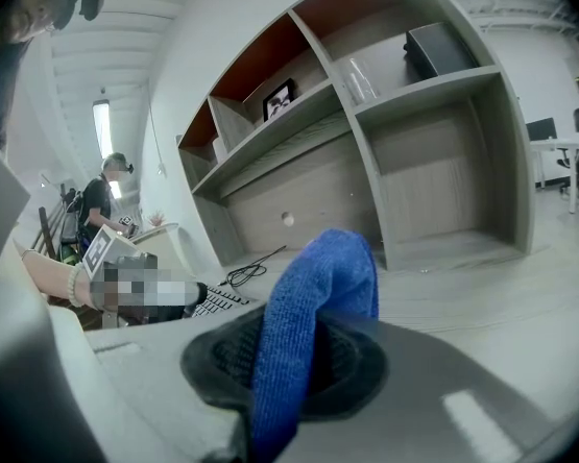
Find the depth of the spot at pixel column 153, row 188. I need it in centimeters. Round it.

178 cm.

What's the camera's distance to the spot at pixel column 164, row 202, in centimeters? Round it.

159 cm.

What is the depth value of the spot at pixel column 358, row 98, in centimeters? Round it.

24 cm.

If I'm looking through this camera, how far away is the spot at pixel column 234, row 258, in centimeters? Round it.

69 cm.

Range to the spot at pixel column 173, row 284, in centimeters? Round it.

13 cm.

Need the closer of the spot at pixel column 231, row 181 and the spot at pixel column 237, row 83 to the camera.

The spot at pixel column 237, row 83.

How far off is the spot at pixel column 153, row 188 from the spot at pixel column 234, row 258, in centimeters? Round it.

213 cm.

